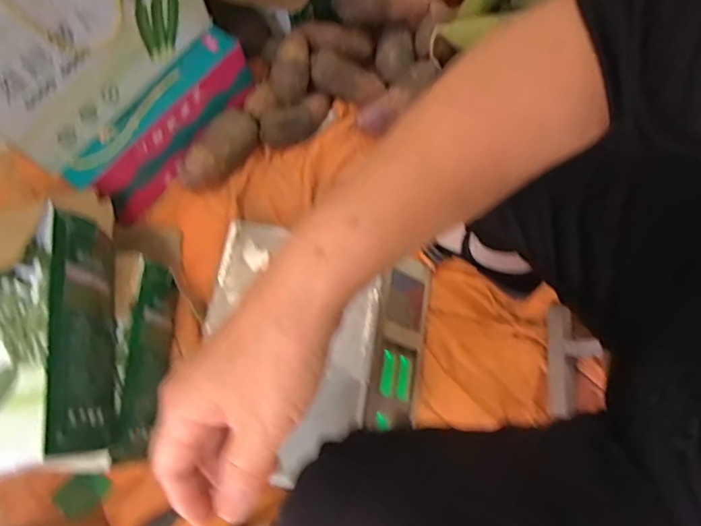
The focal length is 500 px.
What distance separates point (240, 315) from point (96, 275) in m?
0.474

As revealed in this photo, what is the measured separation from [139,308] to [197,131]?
314mm

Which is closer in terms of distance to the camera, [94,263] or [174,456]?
[174,456]

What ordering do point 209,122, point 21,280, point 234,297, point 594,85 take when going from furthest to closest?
point 209,122, point 234,297, point 21,280, point 594,85

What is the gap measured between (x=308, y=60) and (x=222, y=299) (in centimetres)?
42.2

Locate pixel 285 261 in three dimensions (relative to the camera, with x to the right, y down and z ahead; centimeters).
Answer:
(-2.7, -0.1, 20.8)

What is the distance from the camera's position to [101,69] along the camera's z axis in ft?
2.284

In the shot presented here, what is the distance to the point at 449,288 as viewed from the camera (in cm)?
77.9

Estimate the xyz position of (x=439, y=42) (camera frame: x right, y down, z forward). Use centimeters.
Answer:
(16.0, -39.5, 89.6)

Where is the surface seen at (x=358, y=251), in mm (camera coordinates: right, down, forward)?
(4, -5, 213)

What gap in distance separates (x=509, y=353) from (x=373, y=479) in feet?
1.525

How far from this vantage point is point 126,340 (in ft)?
2.144

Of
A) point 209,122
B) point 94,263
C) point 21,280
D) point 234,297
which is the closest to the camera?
point 21,280

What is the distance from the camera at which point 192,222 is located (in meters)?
0.846

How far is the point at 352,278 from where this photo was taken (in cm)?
21.5

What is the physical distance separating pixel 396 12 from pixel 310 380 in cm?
82.4

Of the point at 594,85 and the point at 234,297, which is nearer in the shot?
the point at 594,85

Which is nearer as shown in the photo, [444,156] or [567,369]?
[444,156]

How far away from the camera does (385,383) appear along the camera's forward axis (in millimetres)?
685

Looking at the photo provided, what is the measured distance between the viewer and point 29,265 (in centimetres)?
52.4

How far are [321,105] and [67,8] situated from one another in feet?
1.260

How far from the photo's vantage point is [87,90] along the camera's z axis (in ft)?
2.299

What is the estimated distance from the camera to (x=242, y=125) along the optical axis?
32.54 inches
